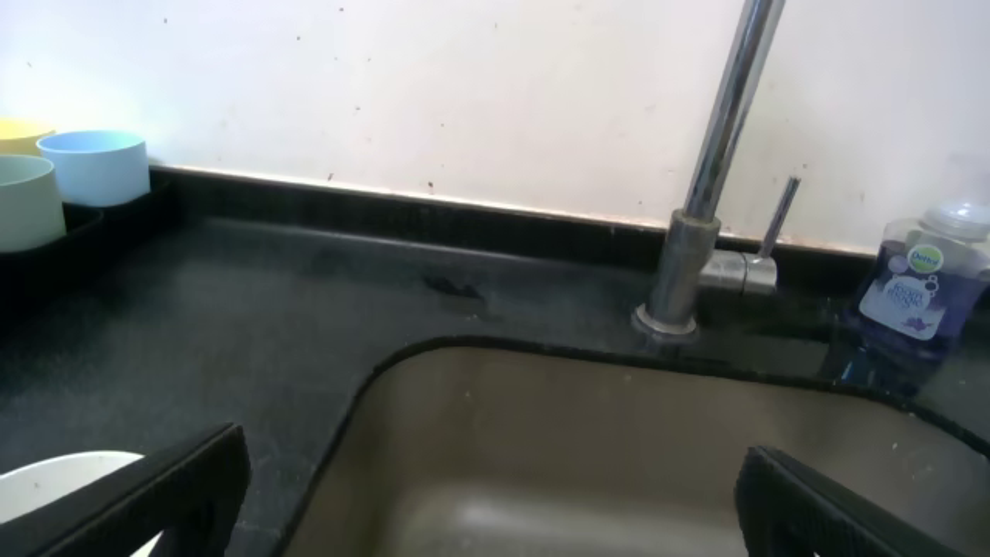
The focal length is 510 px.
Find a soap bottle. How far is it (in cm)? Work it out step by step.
Position in the image: (919, 293)
Endpoints: (894, 352), (960, 202)
Size in the image = sqrt((960 - 894)^2 + (352 - 202)^2) = 164 px
True size ≈ 12.8 cm
Distance = focal length * true size / size in the image = 510 * 12.8 / 164 = 39.8 cm
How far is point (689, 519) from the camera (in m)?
0.458
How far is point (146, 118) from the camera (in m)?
0.489
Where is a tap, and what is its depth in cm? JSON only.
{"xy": [699, 265], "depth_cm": 38.8}
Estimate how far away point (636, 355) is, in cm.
38.5
